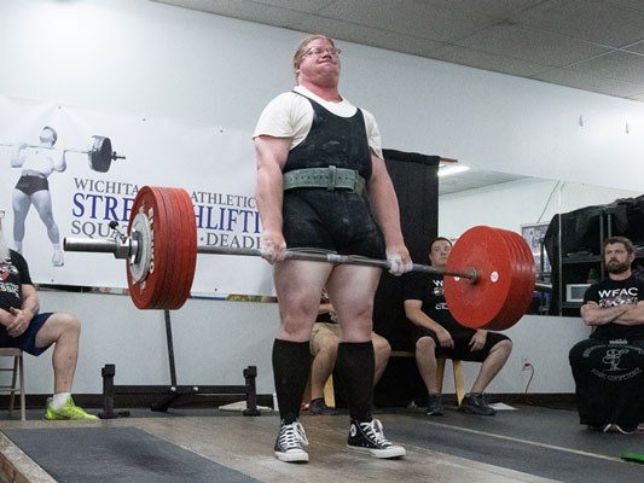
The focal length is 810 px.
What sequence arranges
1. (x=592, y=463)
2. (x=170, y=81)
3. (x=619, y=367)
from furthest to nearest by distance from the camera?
(x=170, y=81)
(x=619, y=367)
(x=592, y=463)

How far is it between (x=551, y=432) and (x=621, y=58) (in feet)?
9.72

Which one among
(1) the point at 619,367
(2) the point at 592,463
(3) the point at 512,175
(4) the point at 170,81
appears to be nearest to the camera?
(2) the point at 592,463

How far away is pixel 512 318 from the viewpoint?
2809mm

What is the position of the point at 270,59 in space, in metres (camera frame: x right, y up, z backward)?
(-0.33, 1.17, -5.24)

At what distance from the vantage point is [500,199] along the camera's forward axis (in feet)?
19.3

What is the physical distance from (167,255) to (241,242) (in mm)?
2642

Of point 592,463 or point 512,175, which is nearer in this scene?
point 592,463

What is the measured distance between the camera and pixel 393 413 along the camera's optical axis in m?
4.69

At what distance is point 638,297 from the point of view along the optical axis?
13.8 feet

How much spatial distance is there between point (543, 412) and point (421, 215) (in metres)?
1.50

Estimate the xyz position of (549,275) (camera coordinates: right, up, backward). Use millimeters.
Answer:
(1723, -261, -6168)

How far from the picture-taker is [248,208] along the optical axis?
5013mm

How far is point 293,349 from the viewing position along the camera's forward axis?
2.51 metres

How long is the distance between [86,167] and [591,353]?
2922 mm

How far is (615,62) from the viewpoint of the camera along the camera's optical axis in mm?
5773

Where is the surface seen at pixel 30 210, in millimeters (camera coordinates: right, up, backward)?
(-1591, 168, -4449)

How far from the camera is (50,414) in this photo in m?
3.77

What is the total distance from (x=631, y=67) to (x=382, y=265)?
410 cm

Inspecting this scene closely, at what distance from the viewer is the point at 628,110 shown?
665 cm

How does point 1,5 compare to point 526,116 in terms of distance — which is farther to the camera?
point 526,116

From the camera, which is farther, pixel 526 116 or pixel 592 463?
pixel 526 116

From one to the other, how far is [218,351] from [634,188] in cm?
373
